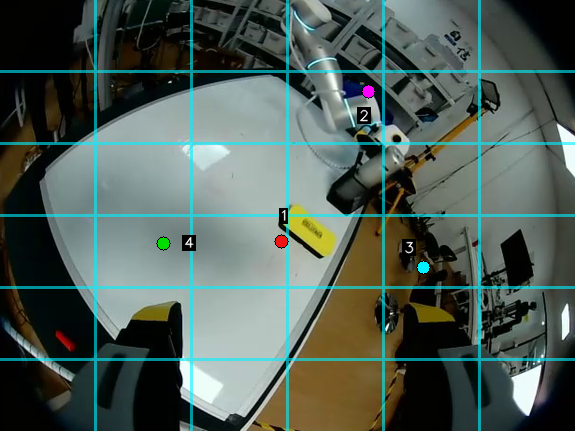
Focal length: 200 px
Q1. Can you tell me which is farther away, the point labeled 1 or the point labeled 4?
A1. The point labeled 1.

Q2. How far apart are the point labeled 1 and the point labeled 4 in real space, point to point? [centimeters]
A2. 20 cm.

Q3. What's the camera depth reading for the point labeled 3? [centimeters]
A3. 204 cm.

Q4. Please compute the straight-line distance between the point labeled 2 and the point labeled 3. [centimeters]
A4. 223 cm.

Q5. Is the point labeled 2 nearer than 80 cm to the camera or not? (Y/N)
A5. N.

